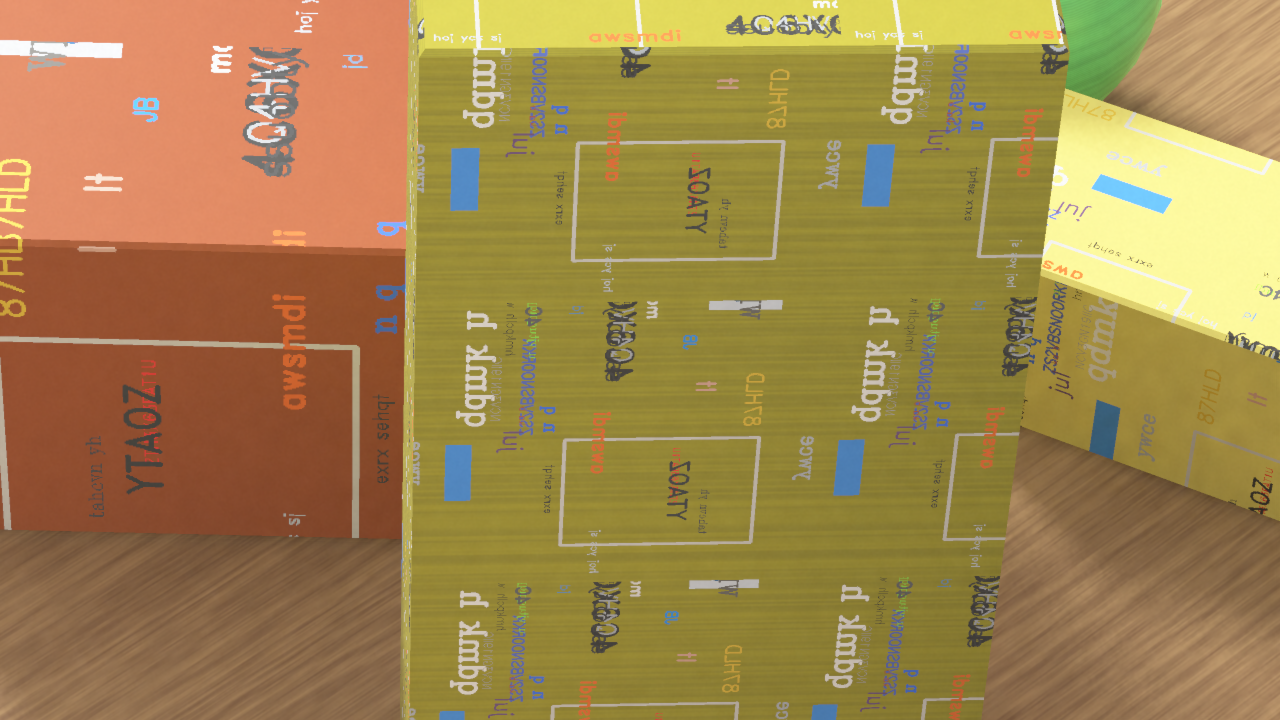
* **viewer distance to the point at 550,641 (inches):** 28.3
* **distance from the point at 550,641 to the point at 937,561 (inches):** 2.2
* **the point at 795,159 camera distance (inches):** 25.9
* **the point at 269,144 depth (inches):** 30.7
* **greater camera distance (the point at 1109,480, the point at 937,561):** point at 1109,480
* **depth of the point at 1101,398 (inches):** 32.3
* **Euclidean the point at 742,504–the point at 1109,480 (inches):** 5.5
